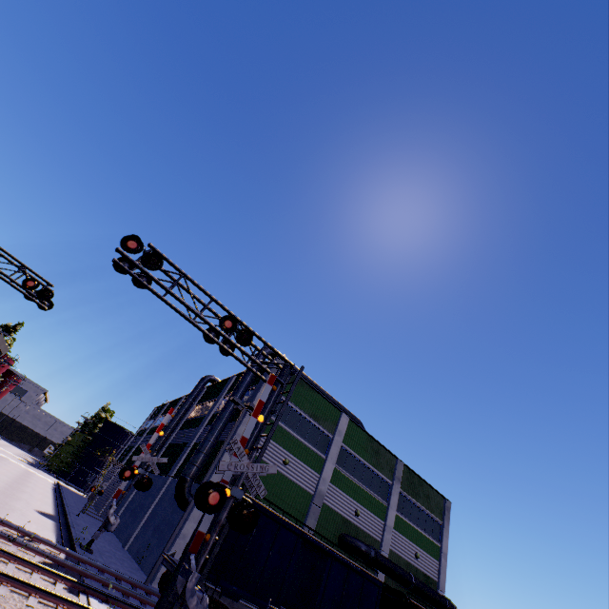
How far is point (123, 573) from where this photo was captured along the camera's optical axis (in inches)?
585

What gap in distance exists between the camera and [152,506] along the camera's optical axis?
2317 cm

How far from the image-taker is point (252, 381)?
24234 millimetres

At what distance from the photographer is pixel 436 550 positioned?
1126 inches

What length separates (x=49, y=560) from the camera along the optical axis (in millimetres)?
11188

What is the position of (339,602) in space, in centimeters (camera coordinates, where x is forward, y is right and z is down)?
(1619, 185, 1586)

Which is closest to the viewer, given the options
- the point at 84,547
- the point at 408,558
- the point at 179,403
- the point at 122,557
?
the point at 84,547

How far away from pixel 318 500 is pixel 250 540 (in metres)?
9.63

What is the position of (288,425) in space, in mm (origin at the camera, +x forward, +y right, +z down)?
(23938, -1234, 9538)

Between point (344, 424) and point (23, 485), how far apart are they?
28.5 meters

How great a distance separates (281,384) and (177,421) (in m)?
25.0

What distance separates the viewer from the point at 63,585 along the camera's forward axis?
31.0 ft

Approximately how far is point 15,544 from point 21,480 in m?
26.4

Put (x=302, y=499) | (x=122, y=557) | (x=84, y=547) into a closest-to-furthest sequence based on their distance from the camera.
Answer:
(x=84, y=547)
(x=122, y=557)
(x=302, y=499)

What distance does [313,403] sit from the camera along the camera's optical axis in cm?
2594

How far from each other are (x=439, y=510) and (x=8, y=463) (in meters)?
48.8

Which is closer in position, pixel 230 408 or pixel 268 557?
pixel 268 557

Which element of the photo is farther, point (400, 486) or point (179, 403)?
point (179, 403)

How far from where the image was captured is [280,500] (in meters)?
21.4

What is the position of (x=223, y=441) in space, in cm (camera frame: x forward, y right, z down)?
(2208, -590, 990)

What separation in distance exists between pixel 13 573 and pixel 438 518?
3338 cm

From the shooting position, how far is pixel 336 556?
1681 centimetres

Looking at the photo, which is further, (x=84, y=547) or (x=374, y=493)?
(x=374, y=493)
